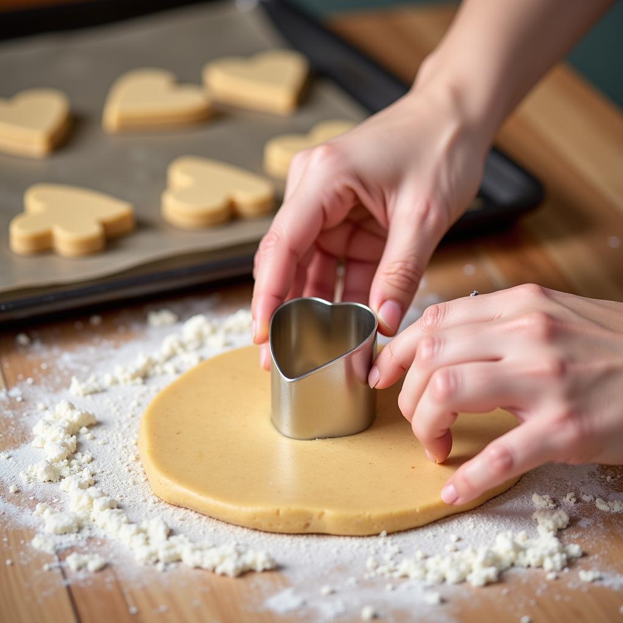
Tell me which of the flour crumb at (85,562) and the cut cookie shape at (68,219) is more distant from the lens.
cut cookie shape
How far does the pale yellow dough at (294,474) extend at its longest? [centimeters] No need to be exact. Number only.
17
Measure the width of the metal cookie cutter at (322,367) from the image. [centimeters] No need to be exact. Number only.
5
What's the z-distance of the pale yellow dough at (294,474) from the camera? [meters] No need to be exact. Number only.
0.61
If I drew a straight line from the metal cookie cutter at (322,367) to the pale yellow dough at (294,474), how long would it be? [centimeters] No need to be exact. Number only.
5
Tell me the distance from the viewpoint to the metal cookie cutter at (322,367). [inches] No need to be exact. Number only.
24
